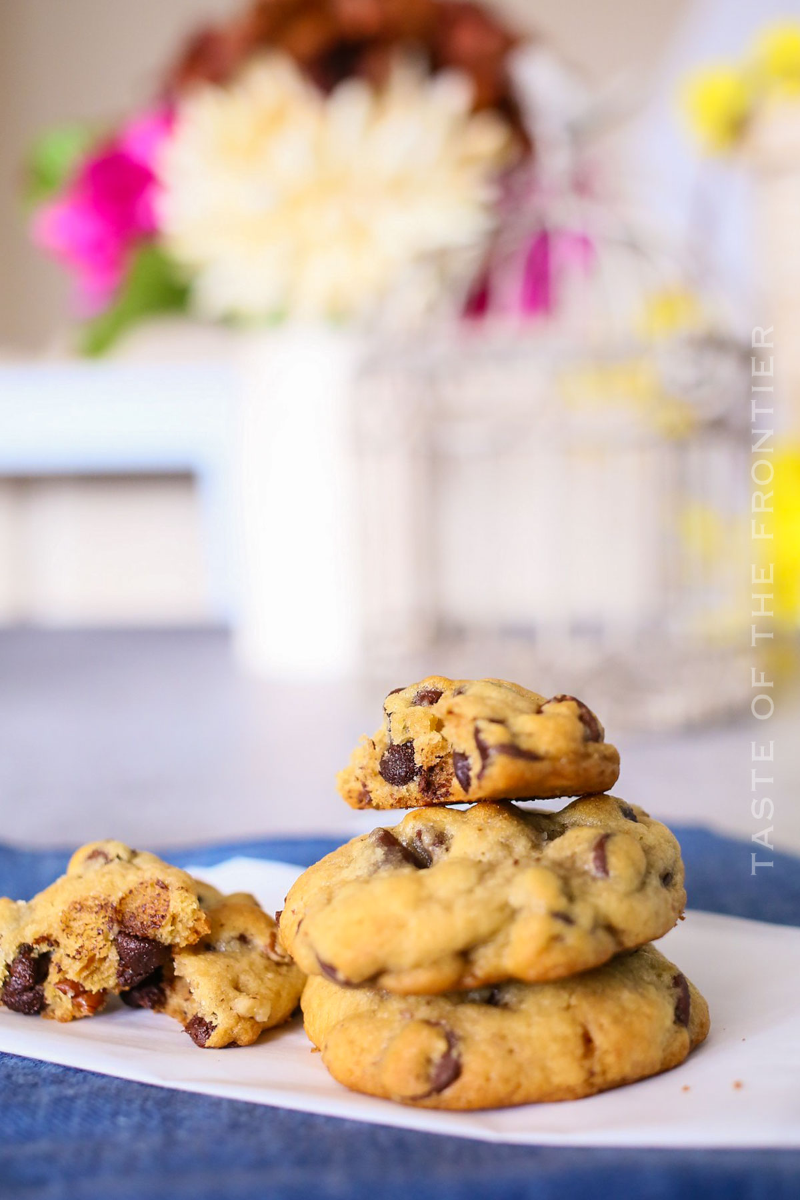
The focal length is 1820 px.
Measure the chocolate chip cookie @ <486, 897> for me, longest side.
Around 2.8 in
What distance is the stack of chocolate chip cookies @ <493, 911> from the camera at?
Around 12.6 in
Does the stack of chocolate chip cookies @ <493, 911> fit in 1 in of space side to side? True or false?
False
